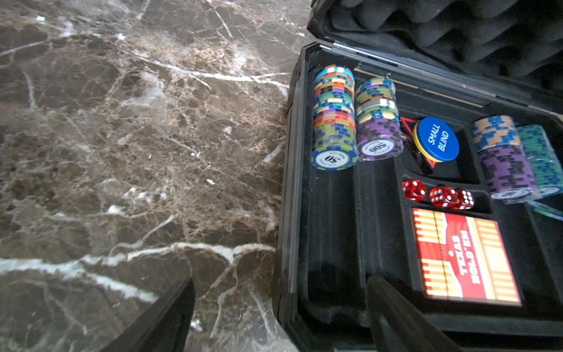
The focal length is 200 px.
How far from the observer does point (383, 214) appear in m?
0.178

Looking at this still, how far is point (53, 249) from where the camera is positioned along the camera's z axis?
130 mm

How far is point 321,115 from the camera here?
0.166 meters

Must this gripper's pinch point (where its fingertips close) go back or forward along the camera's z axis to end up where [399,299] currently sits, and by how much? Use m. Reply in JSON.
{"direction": "back", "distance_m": 0.019}

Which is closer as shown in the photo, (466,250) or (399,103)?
(466,250)

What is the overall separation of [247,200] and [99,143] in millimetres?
126

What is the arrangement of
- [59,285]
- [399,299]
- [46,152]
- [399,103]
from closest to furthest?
[399,299], [59,285], [46,152], [399,103]

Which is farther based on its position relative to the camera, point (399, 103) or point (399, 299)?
point (399, 103)

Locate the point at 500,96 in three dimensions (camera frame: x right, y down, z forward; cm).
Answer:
(23.3, -7.8, 20.7)

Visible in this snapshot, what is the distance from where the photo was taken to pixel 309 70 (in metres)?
0.182

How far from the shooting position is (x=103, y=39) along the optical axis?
19.0cm

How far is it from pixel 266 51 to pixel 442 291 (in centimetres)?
27.3

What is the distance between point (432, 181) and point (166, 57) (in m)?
0.292

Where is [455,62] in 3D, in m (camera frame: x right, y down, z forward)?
(0.173, -0.104, 0.193)

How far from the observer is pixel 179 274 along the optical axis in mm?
141

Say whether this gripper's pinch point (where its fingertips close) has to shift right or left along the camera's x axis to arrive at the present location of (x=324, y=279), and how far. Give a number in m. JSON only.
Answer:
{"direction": "right", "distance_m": 0.034}

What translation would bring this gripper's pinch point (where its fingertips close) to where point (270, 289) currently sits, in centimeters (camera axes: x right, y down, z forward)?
(-0.7, 3.1, 5.5)

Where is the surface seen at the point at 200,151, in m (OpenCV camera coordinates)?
(-0.070, -0.020, 0.174)

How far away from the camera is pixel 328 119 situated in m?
0.161

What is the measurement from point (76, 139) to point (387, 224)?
0.872 feet

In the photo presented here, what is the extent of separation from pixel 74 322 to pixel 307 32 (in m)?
0.337

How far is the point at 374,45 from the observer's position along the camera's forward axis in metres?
0.184

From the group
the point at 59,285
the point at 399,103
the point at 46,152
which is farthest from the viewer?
the point at 399,103

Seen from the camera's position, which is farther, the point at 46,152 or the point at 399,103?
the point at 399,103

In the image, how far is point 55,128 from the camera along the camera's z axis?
15.5 cm

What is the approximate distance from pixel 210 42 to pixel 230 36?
0.082 feet

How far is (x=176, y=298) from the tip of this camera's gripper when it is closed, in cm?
4.5
